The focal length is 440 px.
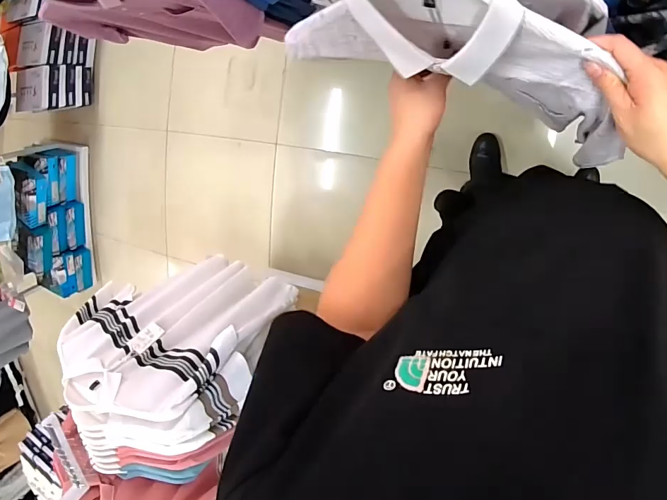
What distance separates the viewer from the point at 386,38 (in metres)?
0.397

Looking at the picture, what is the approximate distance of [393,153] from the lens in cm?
46.6

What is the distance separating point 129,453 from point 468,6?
104.5cm

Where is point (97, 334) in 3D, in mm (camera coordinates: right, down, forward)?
(-623, 217, 992)

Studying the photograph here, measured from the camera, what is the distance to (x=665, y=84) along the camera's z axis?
0.265m

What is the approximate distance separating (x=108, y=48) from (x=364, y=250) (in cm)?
220.5

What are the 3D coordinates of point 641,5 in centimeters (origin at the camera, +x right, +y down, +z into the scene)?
(42.7, -36.5, 43.9)

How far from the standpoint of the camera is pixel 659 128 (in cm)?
27.9

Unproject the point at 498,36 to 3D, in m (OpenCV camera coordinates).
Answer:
(0.134, -0.186, 0.324)

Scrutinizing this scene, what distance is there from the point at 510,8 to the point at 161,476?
1.071 m

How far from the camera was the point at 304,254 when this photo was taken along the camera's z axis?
5.981ft

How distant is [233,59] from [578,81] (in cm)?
160.5

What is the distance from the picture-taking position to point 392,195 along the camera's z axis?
0.467 meters

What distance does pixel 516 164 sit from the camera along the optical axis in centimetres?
148.1

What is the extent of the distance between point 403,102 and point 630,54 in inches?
10.22

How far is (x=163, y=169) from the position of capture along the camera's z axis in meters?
1.950

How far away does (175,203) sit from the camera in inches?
78.17
